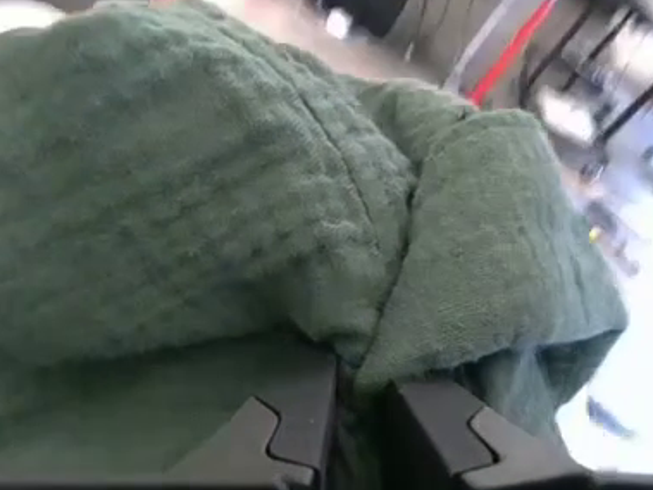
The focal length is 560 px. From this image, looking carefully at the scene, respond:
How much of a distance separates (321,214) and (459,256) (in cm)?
2.4

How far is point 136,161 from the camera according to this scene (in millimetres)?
98

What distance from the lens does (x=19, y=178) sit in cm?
9.8

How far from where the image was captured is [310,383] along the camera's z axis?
0.077 m

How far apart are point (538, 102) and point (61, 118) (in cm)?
326.6

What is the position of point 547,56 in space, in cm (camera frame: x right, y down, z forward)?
(125.3, -107.5, 328.4)

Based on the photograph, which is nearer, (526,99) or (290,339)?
(290,339)

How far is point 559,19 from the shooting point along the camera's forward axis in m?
3.367

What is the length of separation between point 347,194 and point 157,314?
40mm

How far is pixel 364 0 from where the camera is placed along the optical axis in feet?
8.583

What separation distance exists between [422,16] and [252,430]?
2914mm

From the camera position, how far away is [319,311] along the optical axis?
94 mm

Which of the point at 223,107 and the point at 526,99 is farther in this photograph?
the point at 526,99

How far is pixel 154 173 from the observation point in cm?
9.7

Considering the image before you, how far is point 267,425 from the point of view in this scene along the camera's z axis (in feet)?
0.212

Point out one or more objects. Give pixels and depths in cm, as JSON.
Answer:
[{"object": "dark green garment", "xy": [343, 337], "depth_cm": 9.2}]

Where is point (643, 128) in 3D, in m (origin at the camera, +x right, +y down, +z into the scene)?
(2.072, -0.759, 3.776)
